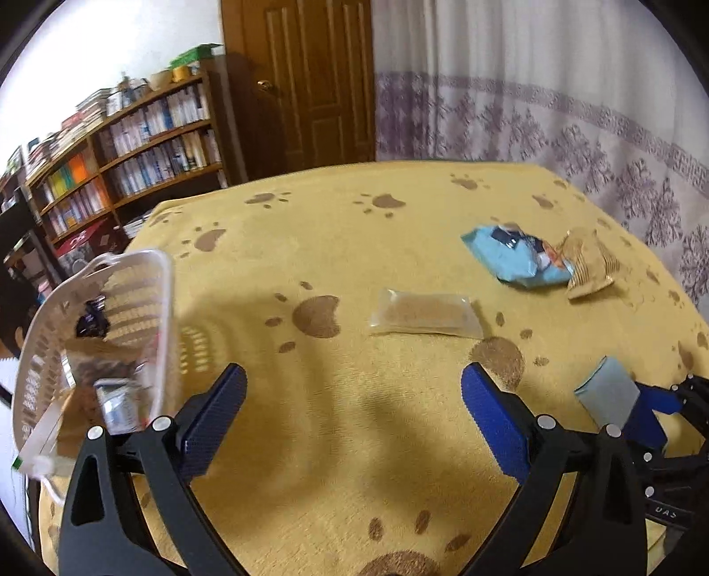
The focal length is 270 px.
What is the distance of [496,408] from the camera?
0.252 feet

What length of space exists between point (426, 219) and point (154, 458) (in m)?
0.316

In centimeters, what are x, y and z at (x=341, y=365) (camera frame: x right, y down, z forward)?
(-0.7, 5.0, 17.8)

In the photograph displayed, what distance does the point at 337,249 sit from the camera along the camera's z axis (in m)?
0.268

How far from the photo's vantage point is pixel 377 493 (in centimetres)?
11.7

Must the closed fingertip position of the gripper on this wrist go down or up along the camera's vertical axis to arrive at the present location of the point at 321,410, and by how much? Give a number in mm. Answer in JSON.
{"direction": "down", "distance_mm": 39}

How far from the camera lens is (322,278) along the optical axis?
0.240 m

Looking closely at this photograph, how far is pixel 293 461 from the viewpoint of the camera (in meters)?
0.132

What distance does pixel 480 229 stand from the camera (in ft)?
0.712

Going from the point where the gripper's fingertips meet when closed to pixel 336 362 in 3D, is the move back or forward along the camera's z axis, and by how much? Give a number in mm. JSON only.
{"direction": "forward", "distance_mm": 50}

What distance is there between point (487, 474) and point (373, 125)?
1712mm

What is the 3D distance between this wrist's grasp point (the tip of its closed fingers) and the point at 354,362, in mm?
51

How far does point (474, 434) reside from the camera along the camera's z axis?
0.136 meters

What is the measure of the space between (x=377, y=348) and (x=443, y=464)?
9.1 cm

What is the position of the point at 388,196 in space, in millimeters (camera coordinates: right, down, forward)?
(49, -124, 346)

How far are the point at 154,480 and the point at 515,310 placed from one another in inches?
9.67

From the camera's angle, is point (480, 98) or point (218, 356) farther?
point (480, 98)

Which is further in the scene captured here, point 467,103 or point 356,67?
point 356,67

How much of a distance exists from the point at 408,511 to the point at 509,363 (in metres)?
0.121

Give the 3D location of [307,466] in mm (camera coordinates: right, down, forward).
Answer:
(-25, 100, 130)

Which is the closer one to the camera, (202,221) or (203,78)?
(202,221)

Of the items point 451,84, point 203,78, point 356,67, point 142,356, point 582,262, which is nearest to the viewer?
point 142,356

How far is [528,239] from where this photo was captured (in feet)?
0.699

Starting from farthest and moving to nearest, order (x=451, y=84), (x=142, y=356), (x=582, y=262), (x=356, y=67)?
1. (x=356, y=67)
2. (x=451, y=84)
3. (x=582, y=262)
4. (x=142, y=356)

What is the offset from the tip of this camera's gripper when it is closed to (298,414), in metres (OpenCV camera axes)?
(-0.032, 0.042, 0.023)

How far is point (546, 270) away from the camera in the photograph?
0.667ft

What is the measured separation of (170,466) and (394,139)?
4.726 feet
